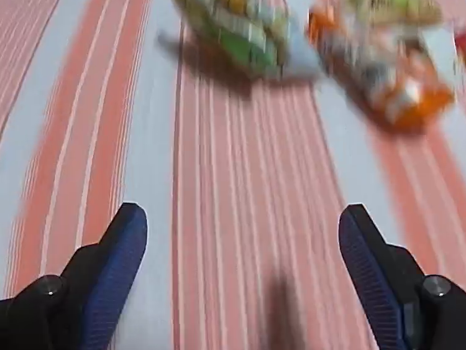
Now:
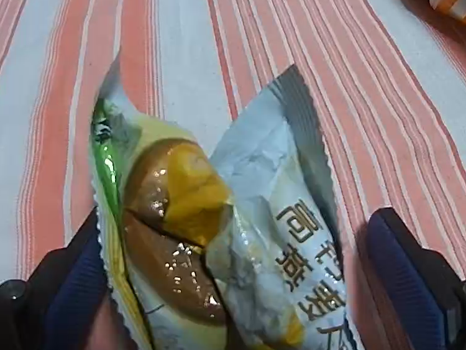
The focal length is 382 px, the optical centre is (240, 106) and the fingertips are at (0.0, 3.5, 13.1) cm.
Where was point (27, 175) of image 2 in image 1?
[20, 209]
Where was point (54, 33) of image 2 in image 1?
[55, 89]
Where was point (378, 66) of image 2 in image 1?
[302, 158]
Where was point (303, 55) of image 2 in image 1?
[240, 139]
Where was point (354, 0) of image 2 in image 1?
[301, 91]
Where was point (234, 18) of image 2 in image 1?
[193, 99]
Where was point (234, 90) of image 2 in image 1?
[179, 165]
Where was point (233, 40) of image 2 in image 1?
[188, 119]
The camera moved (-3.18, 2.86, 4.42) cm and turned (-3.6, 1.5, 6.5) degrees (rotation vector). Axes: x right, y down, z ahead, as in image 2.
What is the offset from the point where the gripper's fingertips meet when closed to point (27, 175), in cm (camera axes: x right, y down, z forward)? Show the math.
Same point in image 1: (20, 209)
Lens distortion: too large to triangulate
Estimated depth ≈ 13.2 cm
Right of the camera ≈ -8.4 cm
Down from the camera ≈ 2.7 cm
Offset = (right, down, depth) - fingertips = (-8.4, 2.7, 13.2) - (0.0, 3.5, 13.1) = (-8.4, -0.8, 0.1) cm
Is that point where the fingertips would close? no
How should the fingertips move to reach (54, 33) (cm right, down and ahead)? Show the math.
Same point in image 1: (55, 89)
Lens distortion: too large to triangulate
Estimated depth ≈ 18.3 cm
Right of the camera ≈ -9.8 cm
Down from the camera ≈ -3.9 cm
Offset = (right, down, depth) - fingertips = (-9.8, -3.9, 18.3) - (0.0, 3.5, 13.1) = (-9.8, -7.4, 5.2) cm
Is that point where the fingertips would close? no
